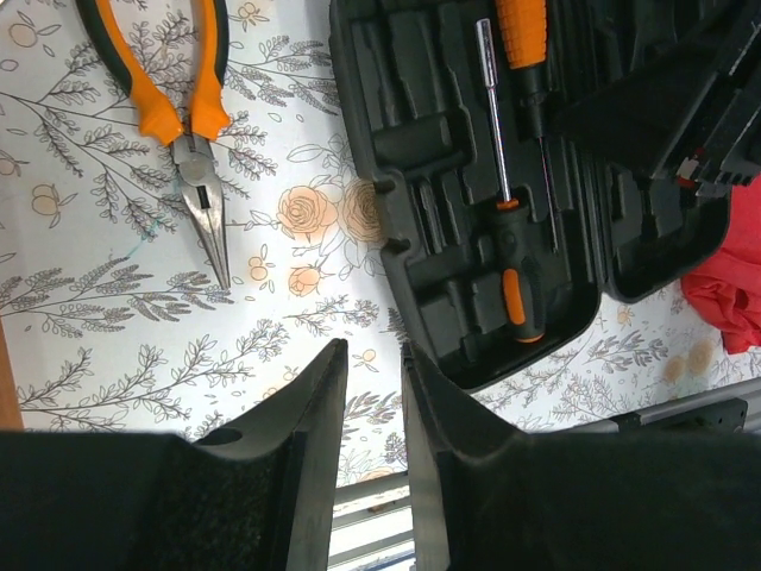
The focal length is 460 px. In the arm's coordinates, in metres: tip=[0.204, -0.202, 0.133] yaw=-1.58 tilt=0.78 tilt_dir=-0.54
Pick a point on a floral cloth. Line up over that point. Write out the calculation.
Floral cloth: at (125, 333)
Spot straight below the gripper: (277, 281)
Gap right in the picture ≈ -0.078 m
Gap up in the picture ≈ -0.020 m
Picture right, in the arm's axes = (cos(yaw), sin(yaw)) = (cos(-1.58), sin(-1.58)) = (-0.009, -1.000)
Picture up, in the arm's axes = (-sin(yaw), cos(yaw)) = (1.000, -0.009)
Move = gap right × picture right + gap up × picture up = -0.078 × (-0.009, -1.000) + (-0.020) × (1.000, -0.009) = (-0.019, 0.078) m
Target = tip + move = (0.204, -0.202) + (-0.019, 0.078) = (0.185, -0.124) m
Length of the move = √((-0.019)² + 0.078²) = 0.080 m
Lined up already (within 0.02 m)? 0.080 ≥ 0.02, so no
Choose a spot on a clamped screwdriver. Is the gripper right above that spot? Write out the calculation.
Clamped screwdriver: at (521, 284)
Spot straight below the gripper: (277, 281)
Gap right in the picture ≈ 0.146 m
Gap up in the picture ≈ -0.009 m
Picture right, in the arm's axes = (cos(yaw), sin(yaw)) = (cos(-1.58), sin(-1.58)) = (-0.009, -1.000)
Picture up, in the arm's axes = (-sin(yaw), cos(yaw)) = (1.000, -0.009)
Move = gap right × picture right + gap up × picture up = 0.146 × (-0.009, -1.000) + (-0.009) × (1.000, -0.009) = (-0.010, -0.146) m
Target = tip + move = (0.204, -0.202) + (-0.010, -0.146) = (0.194, -0.348) m
Length of the move = √((-0.010)² + (-0.146)²) = 0.146 m
Lined up (within 0.02 m)? 0.146 ≥ 0.02, so no
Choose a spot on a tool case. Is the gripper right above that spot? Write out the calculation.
Tool case: at (640, 223)
Spot straight below the gripper: (277, 281)
Gap right in the picture ≈ 0.258 m
Gap up in the picture ≈ 0.026 m
Picture right, in the arm's axes = (cos(yaw), sin(yaw)) = (cos(-1.58), sin(-1.58)) = (-0.009, -1.000)
Picture up, in the arm's axes = (-sin(yaw), cos(yaw)) = (1.000, -0.009)
Move = gap right × picture right + gap up × picture up = 0.258 × (-0.009, -1.000) + 0.026 × (1.000, -0.009) = (0.024, -0.258) m
Target = tip + move = (0.204, -0.202) + (0.024, -0.258) = (0.228, -0.460) m
Length of the move = √(0.024² + (-0.258)²) = 0.259 m
Lined up (within 0.02 m)? 0.259 ≥ 0.02, so no
